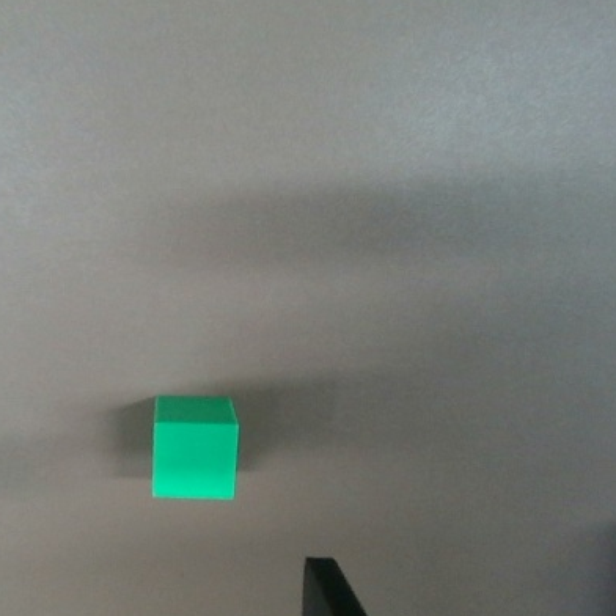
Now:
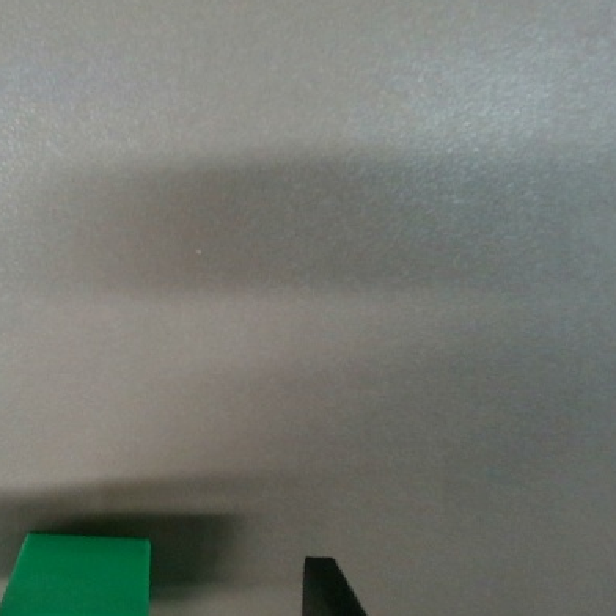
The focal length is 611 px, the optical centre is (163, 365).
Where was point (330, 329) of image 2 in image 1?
[344, 269]
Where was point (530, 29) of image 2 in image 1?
[452, 94]
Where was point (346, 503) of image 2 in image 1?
[357, 377]
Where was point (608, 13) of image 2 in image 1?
[494, 85]
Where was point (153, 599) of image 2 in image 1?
[239, 443]
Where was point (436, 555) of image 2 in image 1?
[413, 409]
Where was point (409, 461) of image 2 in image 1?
[394, 349]
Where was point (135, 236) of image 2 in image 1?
[229, 217]
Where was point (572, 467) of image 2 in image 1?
[493, 350]
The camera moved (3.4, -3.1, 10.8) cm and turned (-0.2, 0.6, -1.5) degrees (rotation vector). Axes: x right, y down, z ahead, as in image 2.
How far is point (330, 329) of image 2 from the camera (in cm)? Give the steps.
In image 1: (344, 269)
Lens distortion: small
With the camera's turn undone = (344, 269) rotated by (0.2, -0.6, 1.5) degrees = (340, 272)
Parallax in y = 272 − 329 = -57 px
Pixels from centre = 272 − 365 = -93 px
Depth = (focal length × move down − pixels from centre × move ahead) ÷ parallax = (611 × (-3.1) − (-93) × 10.8) ÷ (-57) = (-1894.1 − (-1004.4)) ÷ (-57) = -889.7 ÷ (-57) = 15.6 cm
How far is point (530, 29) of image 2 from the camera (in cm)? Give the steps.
In image 1: (452, 94)
Lens distortion: small
With the camera's turn undone = (452, 94) rotated by (0.2, -0.6, 1.5) degrees = (452, 100)
Parallax in x = 452 − 530 = -78 px
Pixels from centre = 452 − 163 = 289 px
Depth = (focal length × move right − pixels from centre × move ahead) ÷ parallax = (611 × 3.4 − 289 × 10.8) ÷ (-78) = (2077.4 − 3121.2) ÷ (-78) = -1043.8 ÷ (-78) = 13.4 cm
